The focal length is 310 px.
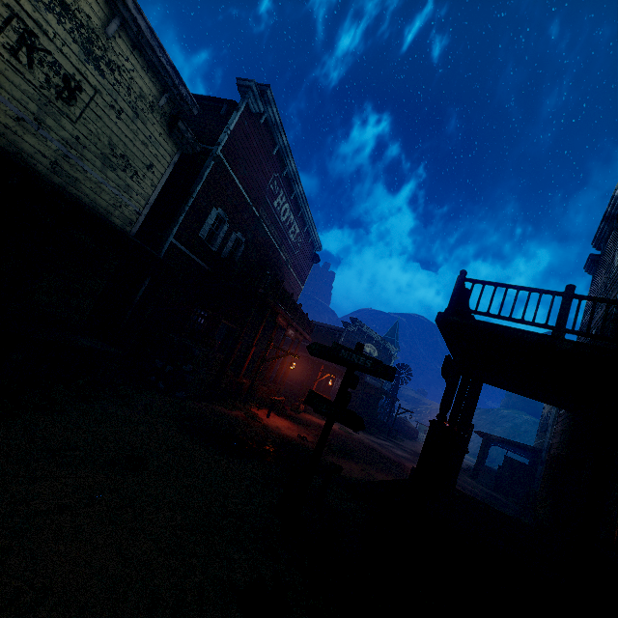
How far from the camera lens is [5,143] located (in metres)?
6.40

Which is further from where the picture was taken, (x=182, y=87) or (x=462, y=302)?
(x=182, y=87)

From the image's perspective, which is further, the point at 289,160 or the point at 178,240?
the point at 289,160

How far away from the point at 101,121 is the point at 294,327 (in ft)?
41.9

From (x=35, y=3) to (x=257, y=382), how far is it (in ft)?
47.8

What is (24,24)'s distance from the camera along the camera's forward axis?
6.07 m

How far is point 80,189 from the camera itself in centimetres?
800

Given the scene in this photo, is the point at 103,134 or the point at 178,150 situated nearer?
the point at 103,134

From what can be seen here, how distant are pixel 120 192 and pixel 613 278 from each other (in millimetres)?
14969

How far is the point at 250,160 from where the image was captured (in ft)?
46.9

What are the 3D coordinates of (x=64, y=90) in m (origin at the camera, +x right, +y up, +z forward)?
(-5.54, 4.95, 6.99)

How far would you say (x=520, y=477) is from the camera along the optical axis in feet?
77.9

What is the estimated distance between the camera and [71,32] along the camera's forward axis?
6777mm

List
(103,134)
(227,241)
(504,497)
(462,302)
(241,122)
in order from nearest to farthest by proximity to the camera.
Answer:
(462,302), (103,134), (241,122), (227,241), (504,497)

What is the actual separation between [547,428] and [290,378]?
21.5 m

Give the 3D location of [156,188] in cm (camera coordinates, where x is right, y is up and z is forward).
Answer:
(-495, 391, 1005)

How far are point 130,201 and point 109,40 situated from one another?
3803mm

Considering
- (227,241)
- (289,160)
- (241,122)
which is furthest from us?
(289,160)

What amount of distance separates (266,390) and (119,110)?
13061 mm

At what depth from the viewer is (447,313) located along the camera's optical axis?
6.72m

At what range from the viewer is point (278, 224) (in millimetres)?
18984

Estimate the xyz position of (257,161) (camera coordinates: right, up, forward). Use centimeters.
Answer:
(-248, 706, 1481)

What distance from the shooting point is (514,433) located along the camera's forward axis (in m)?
66.4
